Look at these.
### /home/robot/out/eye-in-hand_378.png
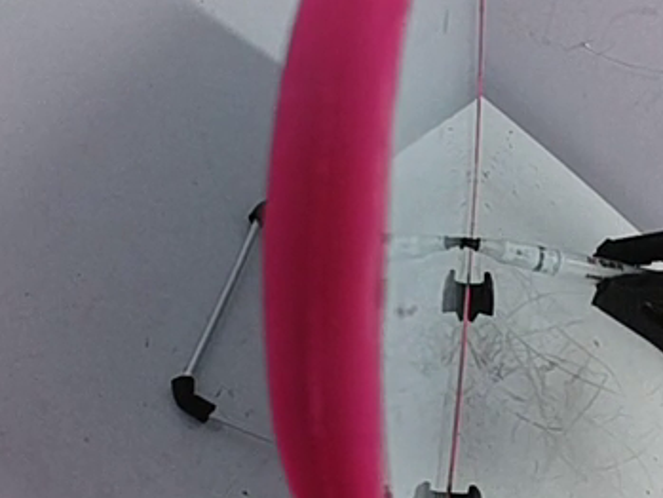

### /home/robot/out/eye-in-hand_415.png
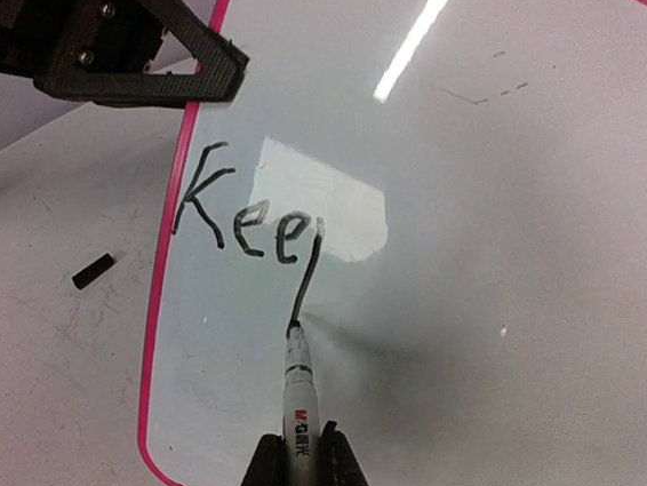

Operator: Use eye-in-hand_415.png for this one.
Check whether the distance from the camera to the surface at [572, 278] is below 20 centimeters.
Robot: Yes.
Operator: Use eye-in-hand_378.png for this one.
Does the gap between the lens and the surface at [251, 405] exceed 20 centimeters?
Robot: Yes.
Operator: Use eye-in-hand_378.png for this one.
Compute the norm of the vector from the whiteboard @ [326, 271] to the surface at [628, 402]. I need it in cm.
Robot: I'd say 49.6 centimeters.
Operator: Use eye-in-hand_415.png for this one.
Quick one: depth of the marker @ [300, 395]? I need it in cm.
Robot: Maybe 10.5 centimeters.
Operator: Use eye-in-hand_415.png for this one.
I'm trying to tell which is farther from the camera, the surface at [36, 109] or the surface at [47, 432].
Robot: The surface at [36, 109] is deeper.
